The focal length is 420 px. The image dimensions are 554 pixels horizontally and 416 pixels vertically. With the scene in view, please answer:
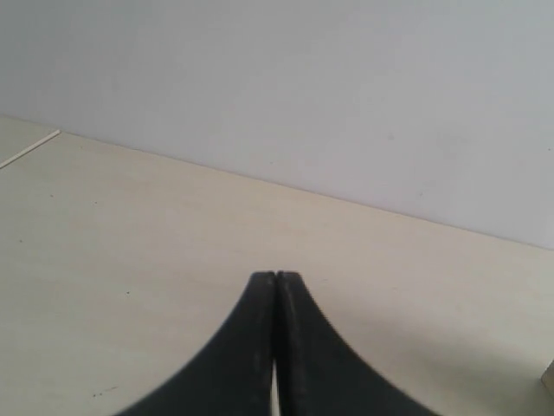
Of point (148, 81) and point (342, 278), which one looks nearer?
point (342, 278)

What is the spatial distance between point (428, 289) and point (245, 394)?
525mm

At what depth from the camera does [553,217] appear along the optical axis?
0.699 meters

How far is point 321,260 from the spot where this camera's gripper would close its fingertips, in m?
0.435

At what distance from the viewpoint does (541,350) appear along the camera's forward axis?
48.0 cm

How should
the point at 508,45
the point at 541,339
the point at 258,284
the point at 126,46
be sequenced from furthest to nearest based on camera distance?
the point at 126,46 > the point at 508,45 > the point at 541,339 > the point at 258,284

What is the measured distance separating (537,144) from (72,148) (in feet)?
2.366

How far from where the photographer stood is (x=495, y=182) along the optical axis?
26.96 inches

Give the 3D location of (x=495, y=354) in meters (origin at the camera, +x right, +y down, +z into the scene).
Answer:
(0.235, 0.177, 0.460)

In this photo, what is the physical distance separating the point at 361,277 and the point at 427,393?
161mm

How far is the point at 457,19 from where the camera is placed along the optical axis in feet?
1.926

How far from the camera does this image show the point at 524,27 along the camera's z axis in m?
0.582

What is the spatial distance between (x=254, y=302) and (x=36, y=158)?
2.104 ft

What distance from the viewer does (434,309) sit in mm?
506

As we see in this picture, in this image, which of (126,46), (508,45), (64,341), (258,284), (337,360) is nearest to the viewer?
(337,360)

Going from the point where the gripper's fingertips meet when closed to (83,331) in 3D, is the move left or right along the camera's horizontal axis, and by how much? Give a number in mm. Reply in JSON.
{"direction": "left", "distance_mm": 170}

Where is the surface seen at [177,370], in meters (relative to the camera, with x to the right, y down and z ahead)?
(-0.083, 0.153, 0.361)

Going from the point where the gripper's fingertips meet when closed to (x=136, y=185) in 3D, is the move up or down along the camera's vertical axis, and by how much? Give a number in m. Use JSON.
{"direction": "up", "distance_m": 0.037}

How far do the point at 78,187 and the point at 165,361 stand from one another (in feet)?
1.031

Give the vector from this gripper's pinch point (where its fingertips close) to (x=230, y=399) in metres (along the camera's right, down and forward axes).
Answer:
(-0.008, -0.002, -0.058)

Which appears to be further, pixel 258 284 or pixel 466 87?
pixel 466 87

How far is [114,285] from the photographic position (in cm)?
43.3

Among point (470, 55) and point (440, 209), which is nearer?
point (470, 55)

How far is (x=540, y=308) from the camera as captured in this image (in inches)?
21.76

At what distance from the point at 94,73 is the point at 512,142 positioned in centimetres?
65.6

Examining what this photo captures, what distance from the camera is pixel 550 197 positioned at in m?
0.686

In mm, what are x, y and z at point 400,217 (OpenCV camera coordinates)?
(207, 49, 708)
